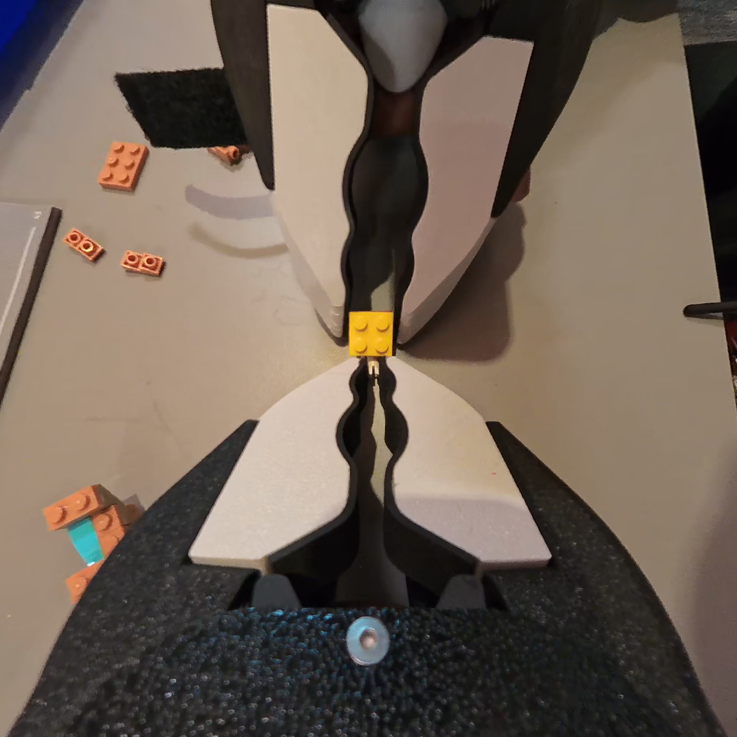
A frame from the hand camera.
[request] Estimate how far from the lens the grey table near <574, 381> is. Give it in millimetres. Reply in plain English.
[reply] Seen from the camera, the grey table near <574, 381> lies at a depth of 147 millimetres.
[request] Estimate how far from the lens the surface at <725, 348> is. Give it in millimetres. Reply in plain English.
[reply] Seen from the camera, the surface at <725, 348> lies at a depth of 148 millimetres.
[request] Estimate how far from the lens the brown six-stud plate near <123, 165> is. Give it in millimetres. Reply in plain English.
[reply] Seen from the camera, the brown six-stud plate near <123, 165> lies at a depth of 182 millimetres.
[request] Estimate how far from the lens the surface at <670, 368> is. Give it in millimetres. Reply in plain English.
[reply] Seen from the camera, the surface at <670, 368> lies at a depth of 147 millimetres.
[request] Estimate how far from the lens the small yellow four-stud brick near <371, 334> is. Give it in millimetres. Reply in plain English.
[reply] Seen from the camera, the small yellow four-stud brick near <371, 334> lies at a depth of 136 millimetres.
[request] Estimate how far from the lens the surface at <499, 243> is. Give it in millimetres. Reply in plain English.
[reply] Seen from the camera, the surface at <499, 243> lies at a depth of 166 millimetres.
